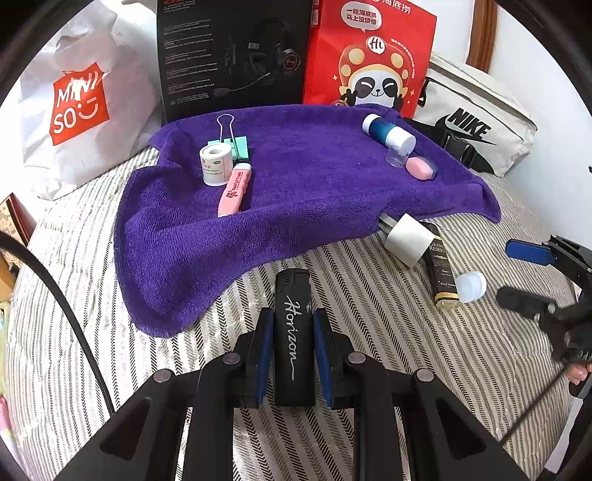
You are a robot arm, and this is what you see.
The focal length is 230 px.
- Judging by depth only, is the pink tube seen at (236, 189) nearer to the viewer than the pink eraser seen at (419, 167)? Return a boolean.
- true
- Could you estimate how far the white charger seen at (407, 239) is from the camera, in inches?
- About 5.5 inches.
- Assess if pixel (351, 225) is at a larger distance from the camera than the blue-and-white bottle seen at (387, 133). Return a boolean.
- false
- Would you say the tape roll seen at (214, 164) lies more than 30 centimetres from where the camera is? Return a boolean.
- false
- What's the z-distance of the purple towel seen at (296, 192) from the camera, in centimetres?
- The camera is 18.8 centimetres from the purple towel seen at (296, 192).
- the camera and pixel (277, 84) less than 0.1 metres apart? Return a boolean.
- false
